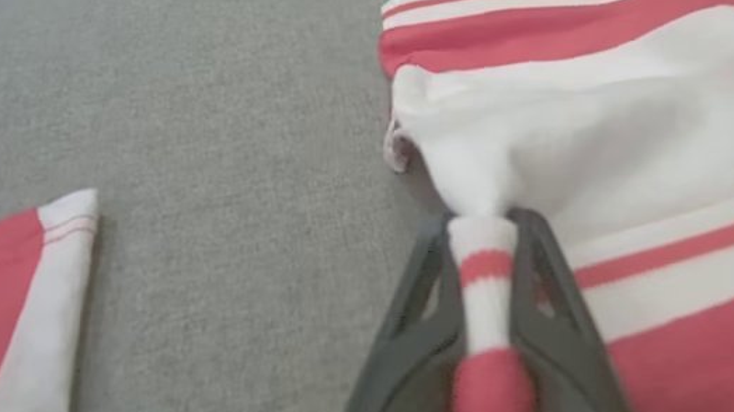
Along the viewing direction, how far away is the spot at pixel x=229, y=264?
0.201 metres.
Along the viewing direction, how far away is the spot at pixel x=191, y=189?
0.222 metres.
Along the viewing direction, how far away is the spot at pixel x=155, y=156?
0.236 metres.
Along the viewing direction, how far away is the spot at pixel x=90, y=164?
0.237 metres.
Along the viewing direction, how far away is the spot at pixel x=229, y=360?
0.181 metres.
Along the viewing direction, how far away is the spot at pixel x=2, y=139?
0.254 metres.
